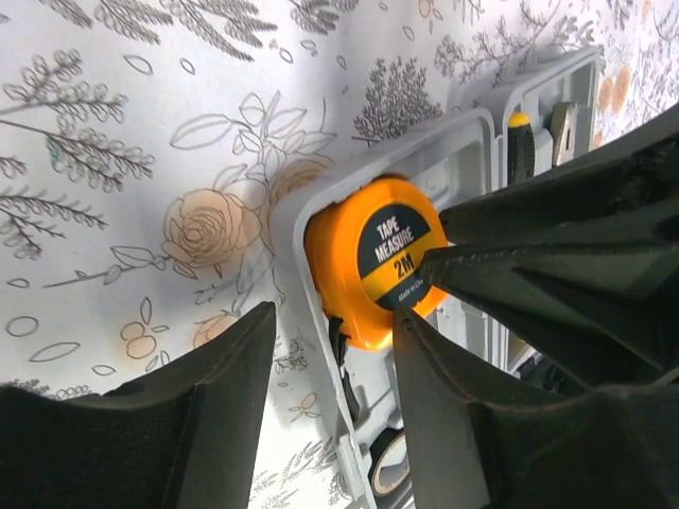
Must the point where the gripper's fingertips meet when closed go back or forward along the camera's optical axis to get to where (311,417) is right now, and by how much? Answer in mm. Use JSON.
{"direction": "forward", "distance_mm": 45}

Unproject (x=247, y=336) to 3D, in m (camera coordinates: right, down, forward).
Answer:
(-0.025, 0.020, 0.109)

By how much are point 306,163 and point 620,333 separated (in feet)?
0.38

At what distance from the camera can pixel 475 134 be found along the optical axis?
185mm

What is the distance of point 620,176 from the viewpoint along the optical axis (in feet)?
0.43

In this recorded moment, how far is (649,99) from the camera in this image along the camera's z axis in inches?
17.09

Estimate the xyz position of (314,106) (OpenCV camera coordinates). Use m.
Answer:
(-0.010, -0.055, 0.148)

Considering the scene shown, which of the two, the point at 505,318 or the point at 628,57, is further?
the point at 628,57

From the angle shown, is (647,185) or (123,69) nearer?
(123,69)

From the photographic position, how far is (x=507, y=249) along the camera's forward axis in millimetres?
131

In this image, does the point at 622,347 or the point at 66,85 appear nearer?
the point at 66,85

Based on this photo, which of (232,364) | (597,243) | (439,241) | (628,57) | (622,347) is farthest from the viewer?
(628,57)

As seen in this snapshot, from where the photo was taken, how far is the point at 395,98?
0.574 feet

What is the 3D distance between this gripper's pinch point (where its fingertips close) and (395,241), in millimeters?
34

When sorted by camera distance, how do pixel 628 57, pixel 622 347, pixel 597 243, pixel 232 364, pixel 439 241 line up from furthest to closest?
pixel 628 57 → pixel 439 241 → pixel 622 347 → pixel 597 243 → pixel 232 364

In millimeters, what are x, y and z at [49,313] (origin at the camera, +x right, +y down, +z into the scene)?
(-78, 14, 109)

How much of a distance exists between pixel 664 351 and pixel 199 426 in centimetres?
12.7

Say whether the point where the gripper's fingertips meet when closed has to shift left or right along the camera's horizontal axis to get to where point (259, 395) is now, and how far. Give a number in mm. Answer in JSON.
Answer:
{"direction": "left", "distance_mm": 20}

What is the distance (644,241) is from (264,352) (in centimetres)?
10.8

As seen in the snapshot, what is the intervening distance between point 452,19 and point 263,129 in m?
0.11

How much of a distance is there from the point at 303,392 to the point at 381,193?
0.10 meters

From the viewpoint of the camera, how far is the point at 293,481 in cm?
19.9

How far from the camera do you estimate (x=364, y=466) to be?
0.21 metres

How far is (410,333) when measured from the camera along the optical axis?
113 mm

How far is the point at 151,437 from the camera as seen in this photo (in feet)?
0.17

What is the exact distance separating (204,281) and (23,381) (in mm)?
55

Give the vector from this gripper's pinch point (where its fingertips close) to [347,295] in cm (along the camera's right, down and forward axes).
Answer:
(0.6, -0.7, -0.8)
